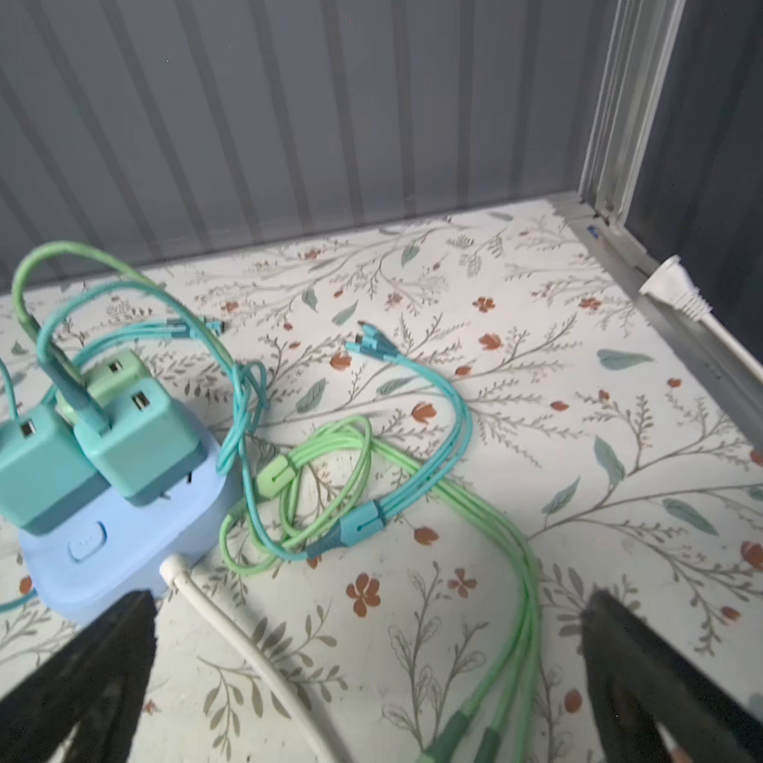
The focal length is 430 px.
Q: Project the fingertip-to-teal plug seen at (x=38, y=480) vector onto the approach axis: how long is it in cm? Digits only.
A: 9.4
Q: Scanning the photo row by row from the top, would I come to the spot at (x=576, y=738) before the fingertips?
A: no
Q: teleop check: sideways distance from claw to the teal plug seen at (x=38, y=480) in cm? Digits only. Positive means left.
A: 14.8
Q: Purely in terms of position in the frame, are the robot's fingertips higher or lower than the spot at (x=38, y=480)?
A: lower
